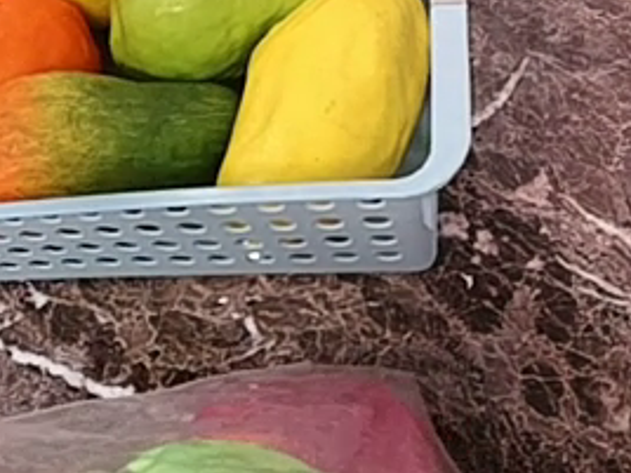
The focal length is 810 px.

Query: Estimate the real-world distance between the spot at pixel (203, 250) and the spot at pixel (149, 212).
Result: Estimated: 0.036 meters.
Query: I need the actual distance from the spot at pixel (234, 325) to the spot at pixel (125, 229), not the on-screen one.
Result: About 0.062 meters.
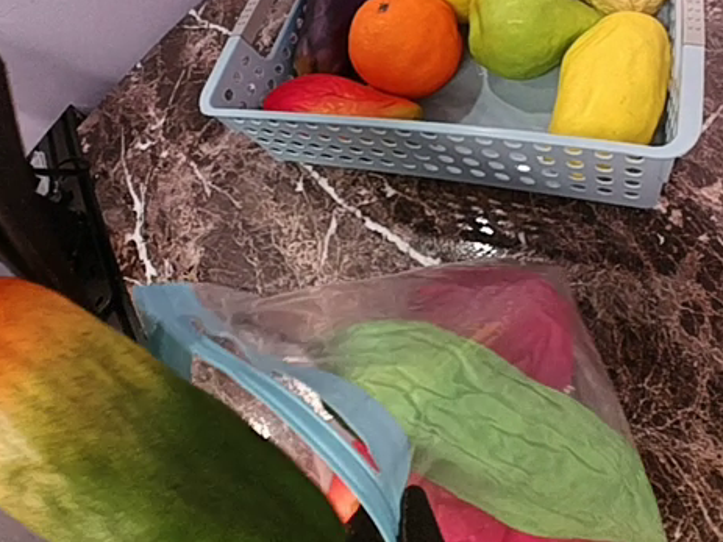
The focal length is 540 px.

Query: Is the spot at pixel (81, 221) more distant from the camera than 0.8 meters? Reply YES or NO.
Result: NO
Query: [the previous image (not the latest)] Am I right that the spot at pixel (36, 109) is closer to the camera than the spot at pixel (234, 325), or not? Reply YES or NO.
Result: YES
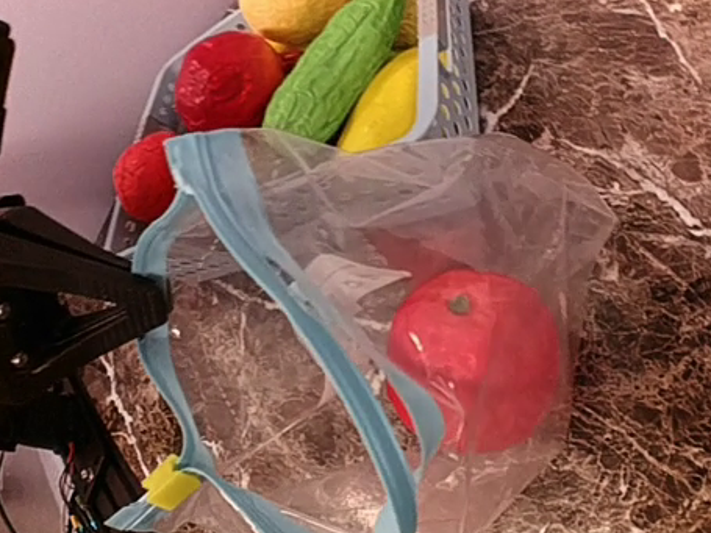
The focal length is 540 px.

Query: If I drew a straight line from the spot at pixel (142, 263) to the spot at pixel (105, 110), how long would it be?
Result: approx 0.542 meters
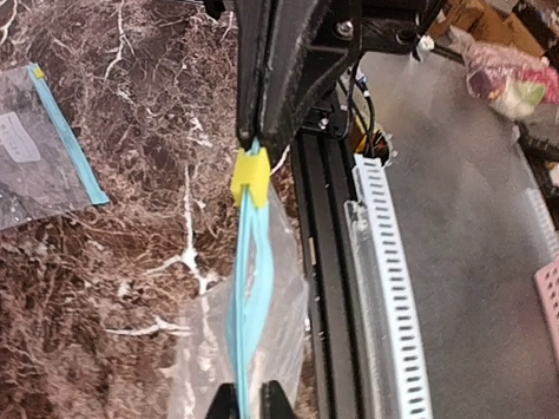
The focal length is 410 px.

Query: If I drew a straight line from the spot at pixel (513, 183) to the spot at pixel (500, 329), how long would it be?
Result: Somewhere around 0.286 meters.
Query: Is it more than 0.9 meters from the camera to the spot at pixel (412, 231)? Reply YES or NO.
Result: NO
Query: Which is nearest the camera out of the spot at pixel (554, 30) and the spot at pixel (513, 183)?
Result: The spot at pixel (513, 183), it seems.
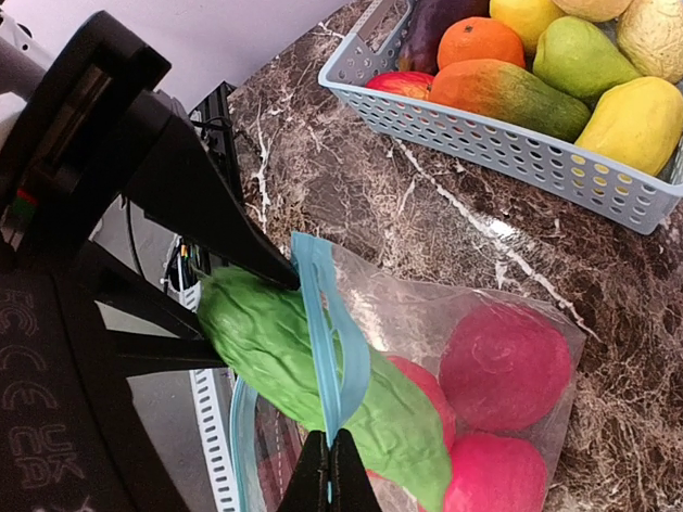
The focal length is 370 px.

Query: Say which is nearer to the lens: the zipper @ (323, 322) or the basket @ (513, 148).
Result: Going with the zipper.
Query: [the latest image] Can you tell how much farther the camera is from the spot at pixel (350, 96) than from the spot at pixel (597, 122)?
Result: Around 0.101 meters, I think.
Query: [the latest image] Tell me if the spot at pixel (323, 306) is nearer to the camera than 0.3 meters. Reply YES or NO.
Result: YES
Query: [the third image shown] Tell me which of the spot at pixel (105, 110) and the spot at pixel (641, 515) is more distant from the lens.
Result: The spot at pixel (105, 110) is more distant.
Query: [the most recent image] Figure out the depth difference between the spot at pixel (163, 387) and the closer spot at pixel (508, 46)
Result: It's 0.162 meters farther away.
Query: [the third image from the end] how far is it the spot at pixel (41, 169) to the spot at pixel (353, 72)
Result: Straight line: 0.497 meters.
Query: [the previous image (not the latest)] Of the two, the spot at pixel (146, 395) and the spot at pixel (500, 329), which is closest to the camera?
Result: Should be the spot at pixel (146, 395).
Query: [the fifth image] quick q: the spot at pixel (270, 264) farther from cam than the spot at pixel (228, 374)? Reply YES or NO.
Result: NO
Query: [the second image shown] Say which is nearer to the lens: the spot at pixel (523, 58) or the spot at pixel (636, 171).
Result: The spot at pixel (636, 171) is closer.
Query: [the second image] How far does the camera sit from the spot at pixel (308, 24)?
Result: Looks like 0.356 meters.
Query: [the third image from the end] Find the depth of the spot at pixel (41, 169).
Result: That's 0.592 meters.
